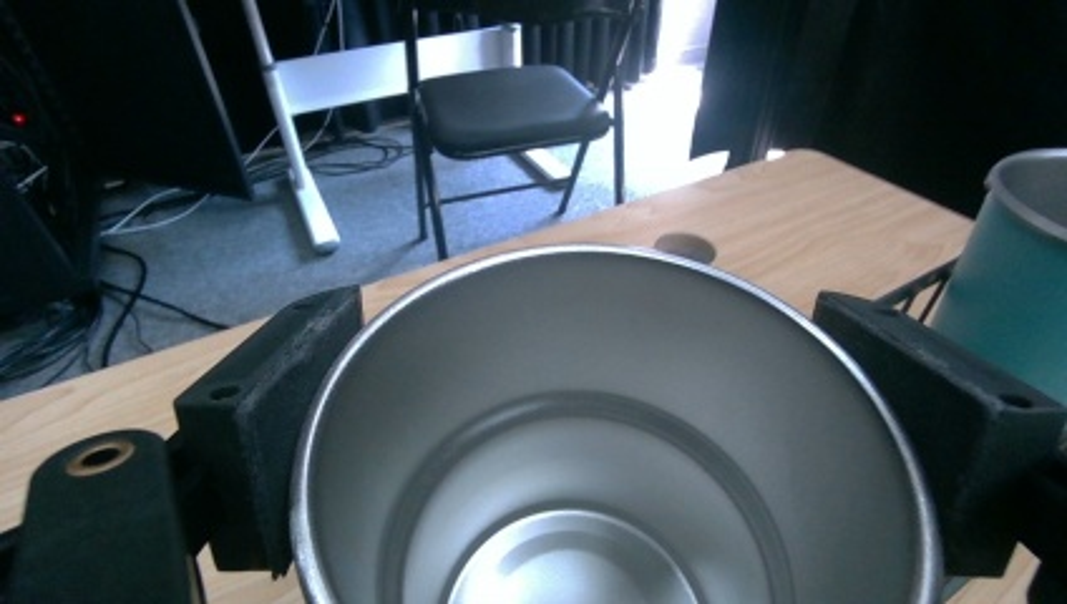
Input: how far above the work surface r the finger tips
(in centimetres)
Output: 16.9 cm
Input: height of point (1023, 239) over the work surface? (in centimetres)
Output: 13.9 cm
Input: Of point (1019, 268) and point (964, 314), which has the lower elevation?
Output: Point (964, 314)
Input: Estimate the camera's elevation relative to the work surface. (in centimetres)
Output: 24.5 cm
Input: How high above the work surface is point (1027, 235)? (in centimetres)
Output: 14.1 cm
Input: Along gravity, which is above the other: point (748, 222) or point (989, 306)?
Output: Point (989, 306)
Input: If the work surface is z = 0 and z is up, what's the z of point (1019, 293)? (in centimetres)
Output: 11.8 cm
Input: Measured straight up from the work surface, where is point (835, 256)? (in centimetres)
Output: 0.0 cm
